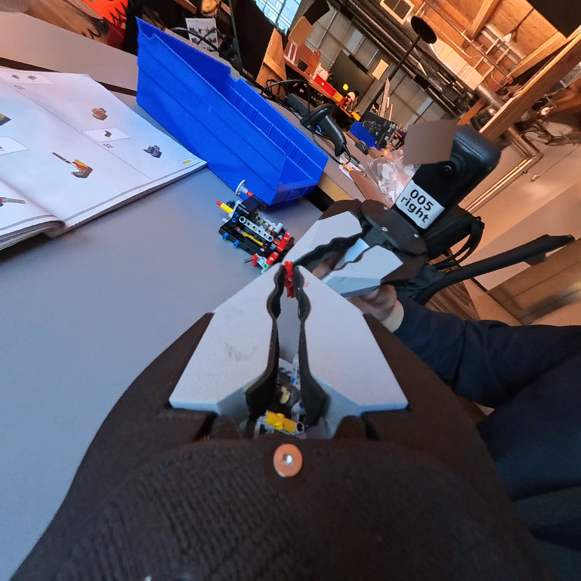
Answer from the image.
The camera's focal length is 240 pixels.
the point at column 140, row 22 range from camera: 33.3 cm
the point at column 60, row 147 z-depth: 24.1 cm
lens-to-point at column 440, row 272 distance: 103.1 cm
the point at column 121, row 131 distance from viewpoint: 31.8 cm
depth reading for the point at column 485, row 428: 27.8 cm
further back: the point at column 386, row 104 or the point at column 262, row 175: the point at column 386, row 104
